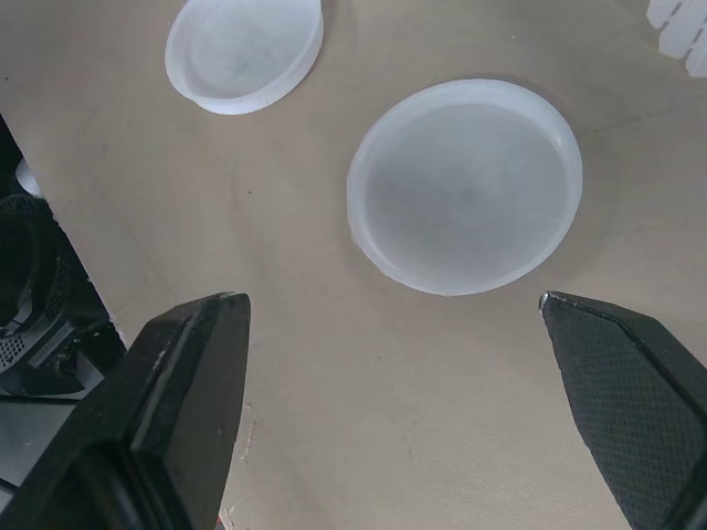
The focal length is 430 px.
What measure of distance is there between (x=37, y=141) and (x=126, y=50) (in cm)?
5.9

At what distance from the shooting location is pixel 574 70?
13.3cm

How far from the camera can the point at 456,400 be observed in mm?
121

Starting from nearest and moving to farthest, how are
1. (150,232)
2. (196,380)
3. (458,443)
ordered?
(196,380), (458,443), (150,232)

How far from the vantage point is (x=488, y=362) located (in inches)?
4.70

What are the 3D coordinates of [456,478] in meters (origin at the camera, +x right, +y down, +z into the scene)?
(0.027, 0.058, 0.117)

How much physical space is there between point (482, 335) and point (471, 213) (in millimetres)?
35

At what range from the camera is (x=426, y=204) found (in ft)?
0.434

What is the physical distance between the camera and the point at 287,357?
138 millimetres

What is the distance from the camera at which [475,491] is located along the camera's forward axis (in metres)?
0.114

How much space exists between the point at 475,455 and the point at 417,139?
0.310ft

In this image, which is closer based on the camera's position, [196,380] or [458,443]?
[196,380]

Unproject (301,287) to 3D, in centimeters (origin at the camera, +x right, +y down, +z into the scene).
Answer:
(-1.8, 0.7, 14.2)

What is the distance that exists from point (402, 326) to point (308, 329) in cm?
3.0

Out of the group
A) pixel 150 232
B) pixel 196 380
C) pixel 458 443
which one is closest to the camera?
pixel 196 380

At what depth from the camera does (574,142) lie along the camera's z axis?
0.121 metres

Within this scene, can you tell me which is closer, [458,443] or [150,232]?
[458,443]

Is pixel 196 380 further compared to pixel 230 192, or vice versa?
pixel 230 192

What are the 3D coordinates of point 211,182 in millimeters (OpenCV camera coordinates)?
(-54, -31, 161)

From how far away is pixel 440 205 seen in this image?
13.1 cm

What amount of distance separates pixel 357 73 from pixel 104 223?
11.5 centimetres

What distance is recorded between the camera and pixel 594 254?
11.7 cm

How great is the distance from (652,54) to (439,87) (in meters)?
0.063
